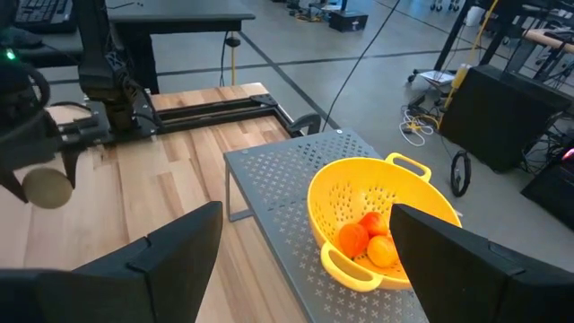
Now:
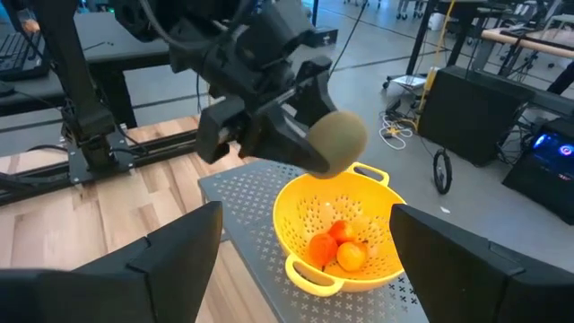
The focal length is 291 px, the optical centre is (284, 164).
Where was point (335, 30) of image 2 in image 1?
[365, 16]
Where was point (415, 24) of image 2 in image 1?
[449, 17]
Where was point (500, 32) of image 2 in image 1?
[545, 34]
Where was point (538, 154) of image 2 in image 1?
[564, 167]
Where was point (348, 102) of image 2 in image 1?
[369, 92]
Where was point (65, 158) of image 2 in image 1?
[89, 117]
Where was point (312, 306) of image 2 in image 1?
[337, 297]
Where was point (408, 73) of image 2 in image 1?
[436, 68]
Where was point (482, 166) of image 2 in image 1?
[502, 173]
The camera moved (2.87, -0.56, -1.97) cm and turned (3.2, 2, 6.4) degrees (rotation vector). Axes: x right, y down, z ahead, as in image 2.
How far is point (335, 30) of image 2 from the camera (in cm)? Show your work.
In image 1: (365, 16)
Lens distortion: small
Without the rotation = (365, 16) rotated by (-3.2, -2, -6.4) degrees = (337, 30)
Disparity in x = 337 - 335 = 2 px, too small to triangulate
Depth by eye ≈ 473.2 cm
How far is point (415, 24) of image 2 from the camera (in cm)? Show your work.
In image 1: (449, 17)
Lens distortion: small
Without the rotation = (449, 17) rotated by (-3.2, -2, -6.4) degrees = (416, 23)
Disparity in x = 416 - 415 = 1 px, too small to triangulate
Depth by eye ≈ 564.6 cm
